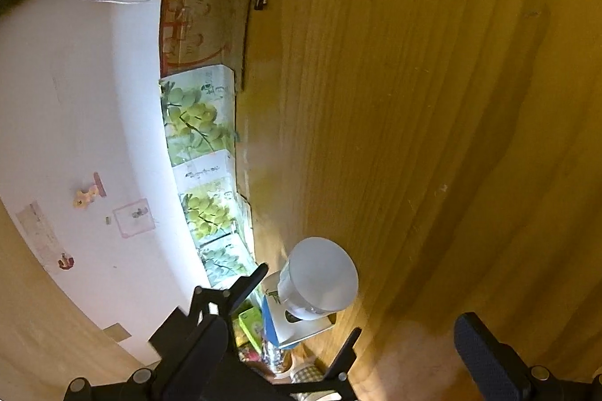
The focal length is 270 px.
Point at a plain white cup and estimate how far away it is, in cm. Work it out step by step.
Pixel: (318, 282)
Endpoints: (302, 240), (328, 313)
Apparent size = sqrt((328 - 302)**2 + (313 - 240)**2) = 77 px
Actual size ~ 6.6 cm
Distance from the camera = focal length * actual size / apparent size = 270 * 6.6 / 77 = 23.1 cm
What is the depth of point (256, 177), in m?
0.360
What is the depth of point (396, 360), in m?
0.239
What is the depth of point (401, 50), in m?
0.123
